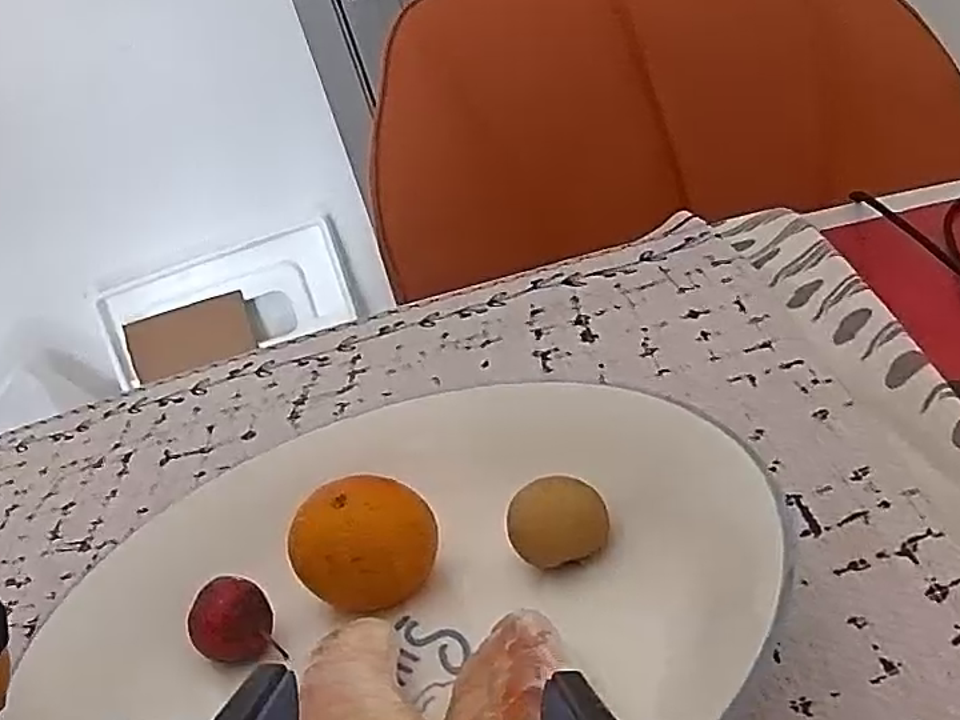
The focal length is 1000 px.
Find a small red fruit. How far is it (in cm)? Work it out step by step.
Position in the image: (234, 620)
Edges: (227, 576), (232, 662)
Span in pixels = sqrt((232 - 227)^2 + (662 - 576)^2) = 86 px
Real span ≈ 2.5 cm
Depth = focal length * real span / span in pixels = 1000 * 2.5 / 86 = 29.1 cm
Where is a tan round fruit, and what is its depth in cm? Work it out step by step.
Position in the image: (559, 518)
Edges: (509, 535), (606, 506)
Span in pixels = sqrt((606 - 509)^2 + (535 - 506)^2) = 101 px
Real span ≈ 2.8 cm
Depth = focal length * real span / span in pixels = 1000 * 2.8 / 101 = 27.7 cm
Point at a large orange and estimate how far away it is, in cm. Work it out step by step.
Position in the image: (359, 536)
Edges: (314, 492), (415, 593)
Span in pixels = sqrt((415 - 314)^2 + (593 - 492)^2) = 143 px
Real span ≈ 4.0 cm
Depth = focal length * real span / span in pixels = 1000 * 4.0 / 143 = 28.0 cm
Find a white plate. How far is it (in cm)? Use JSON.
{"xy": [670, 620], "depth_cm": 23.1}
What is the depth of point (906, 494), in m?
0.256
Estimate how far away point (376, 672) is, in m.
0.238
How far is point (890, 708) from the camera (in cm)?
19.7
